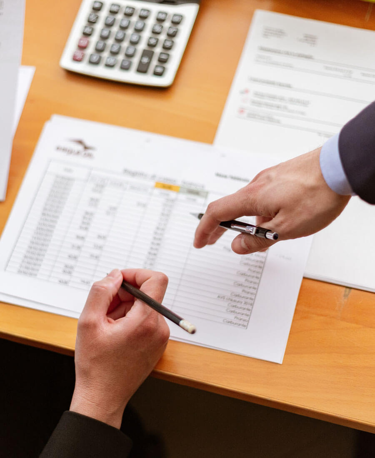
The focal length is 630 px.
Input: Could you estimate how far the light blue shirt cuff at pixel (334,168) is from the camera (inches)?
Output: 22 inches.
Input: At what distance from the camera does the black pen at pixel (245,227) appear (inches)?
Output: 25 inches.
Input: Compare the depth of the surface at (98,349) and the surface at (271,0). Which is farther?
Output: The surface at (271,0).
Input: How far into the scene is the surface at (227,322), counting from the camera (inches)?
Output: 26 inches.
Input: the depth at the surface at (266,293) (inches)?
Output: 26 inches.
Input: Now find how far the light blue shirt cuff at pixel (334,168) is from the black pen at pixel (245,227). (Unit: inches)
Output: 4 inches.
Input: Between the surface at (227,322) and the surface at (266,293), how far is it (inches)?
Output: 2 inches.
